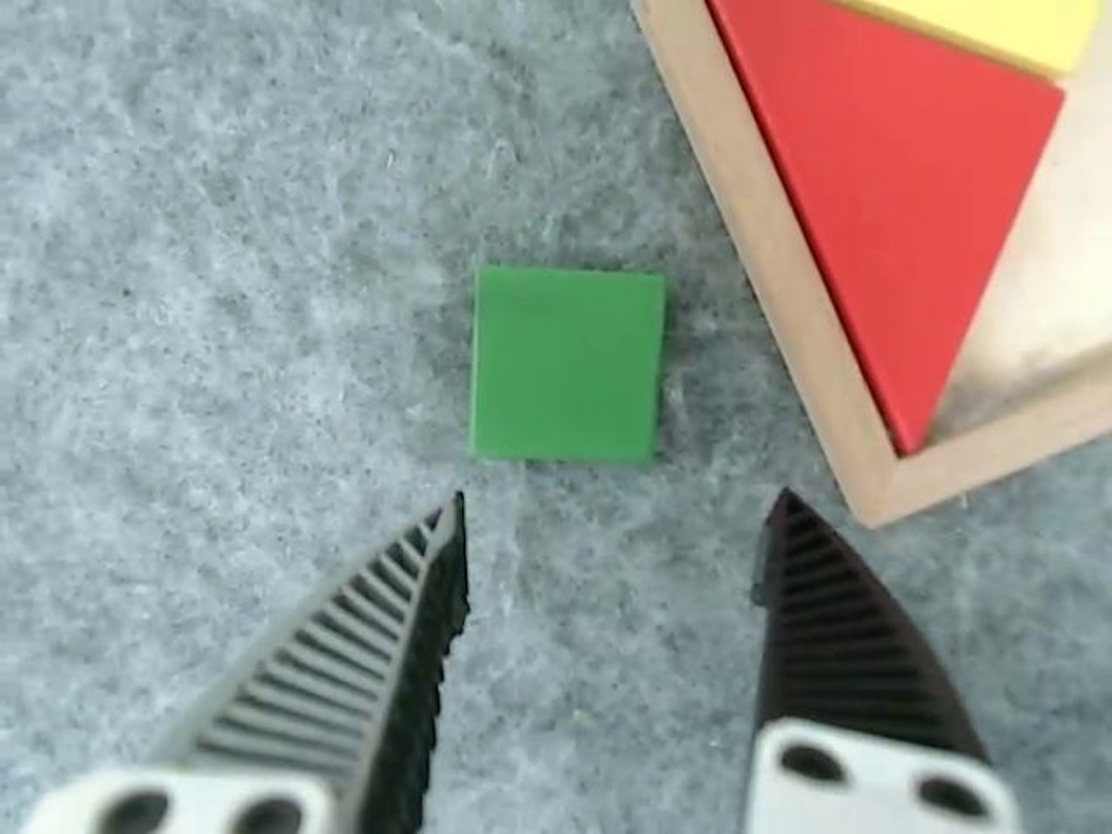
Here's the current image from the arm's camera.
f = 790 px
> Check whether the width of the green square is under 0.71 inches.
no
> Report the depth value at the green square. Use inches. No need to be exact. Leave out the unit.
5
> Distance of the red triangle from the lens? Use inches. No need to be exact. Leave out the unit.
5
